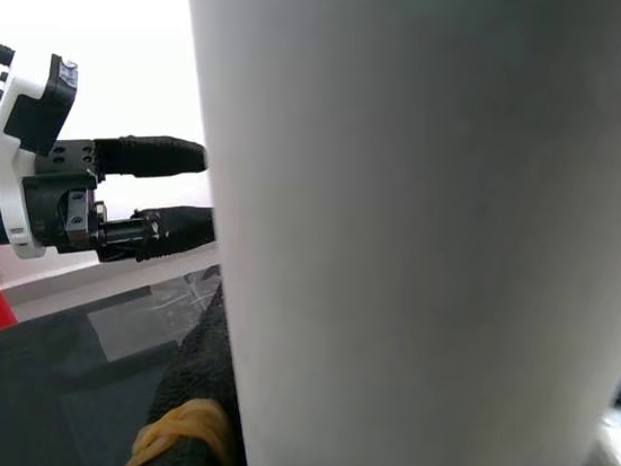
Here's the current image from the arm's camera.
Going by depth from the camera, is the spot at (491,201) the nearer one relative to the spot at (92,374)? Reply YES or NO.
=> YES.
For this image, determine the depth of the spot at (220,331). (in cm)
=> 7.4
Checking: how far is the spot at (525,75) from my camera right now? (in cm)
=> 4.2
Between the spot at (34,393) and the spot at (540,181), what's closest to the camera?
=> spot at (540,181)
